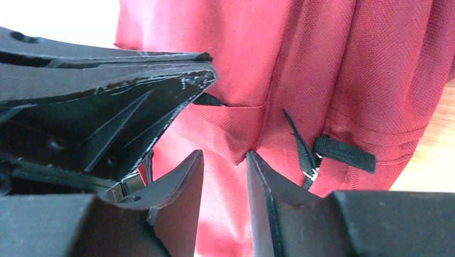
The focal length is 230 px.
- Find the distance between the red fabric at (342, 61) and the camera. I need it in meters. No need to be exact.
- Around 0.12 meters.
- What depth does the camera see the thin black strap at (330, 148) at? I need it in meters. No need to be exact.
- Estimated at 0.13 meters.
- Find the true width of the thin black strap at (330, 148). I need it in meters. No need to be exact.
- I'd say 0.01 meters.
